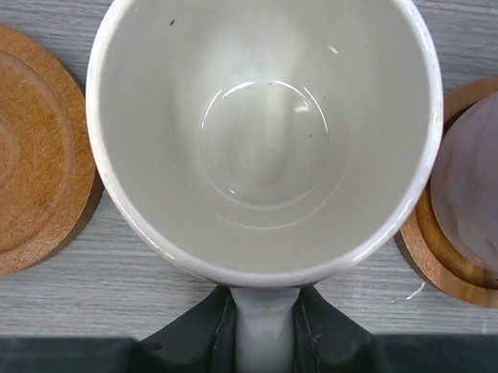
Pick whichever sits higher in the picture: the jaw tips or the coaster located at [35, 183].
the coaster located at [35, 183]
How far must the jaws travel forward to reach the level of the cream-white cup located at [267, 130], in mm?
52 mm
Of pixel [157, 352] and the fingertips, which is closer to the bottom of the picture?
pixel [157, 352]
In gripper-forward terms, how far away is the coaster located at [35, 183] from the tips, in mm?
36 mm
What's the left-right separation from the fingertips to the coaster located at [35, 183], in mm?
left by 99 mm
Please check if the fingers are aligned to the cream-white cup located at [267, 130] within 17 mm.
no
